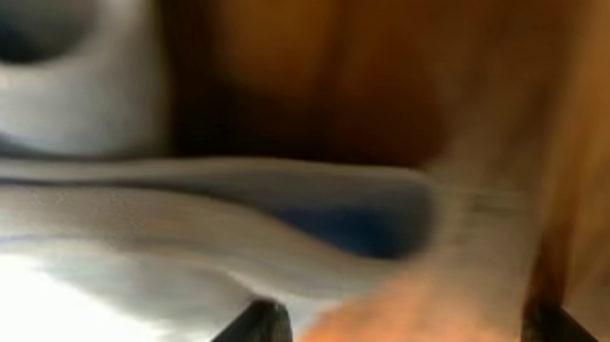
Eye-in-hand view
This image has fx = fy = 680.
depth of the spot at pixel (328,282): 8.4 cm.
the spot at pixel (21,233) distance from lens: 7.7 cm.
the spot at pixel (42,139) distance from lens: 6.9 cm.
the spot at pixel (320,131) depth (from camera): 6.9 cm.
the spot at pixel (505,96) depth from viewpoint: 6.2 cm.
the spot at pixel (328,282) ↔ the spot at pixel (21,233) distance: 3.4 cm.
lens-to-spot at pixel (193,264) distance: 8.1 cm.
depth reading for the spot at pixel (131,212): 7.4 cm.
